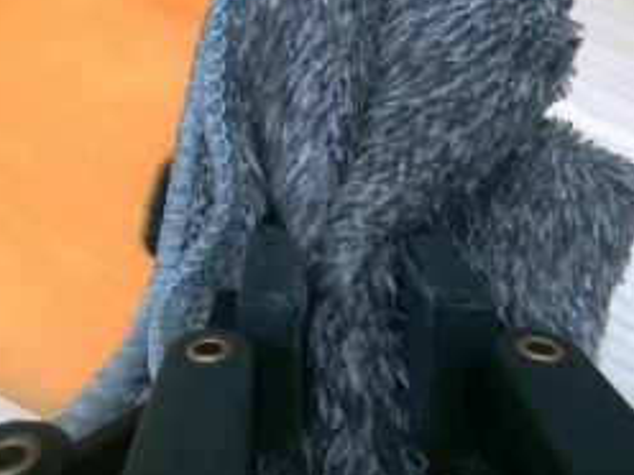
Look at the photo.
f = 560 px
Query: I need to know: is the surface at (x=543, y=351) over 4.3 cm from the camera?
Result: yes
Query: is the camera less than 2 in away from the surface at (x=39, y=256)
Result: no
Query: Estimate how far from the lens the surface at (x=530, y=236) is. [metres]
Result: about 0.101 m
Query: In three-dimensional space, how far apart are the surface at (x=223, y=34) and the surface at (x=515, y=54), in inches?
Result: about 1.9 in
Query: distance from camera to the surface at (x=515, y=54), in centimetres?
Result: about 9.1 cm
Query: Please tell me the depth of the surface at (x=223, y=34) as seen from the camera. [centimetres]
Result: about 9.2 cm
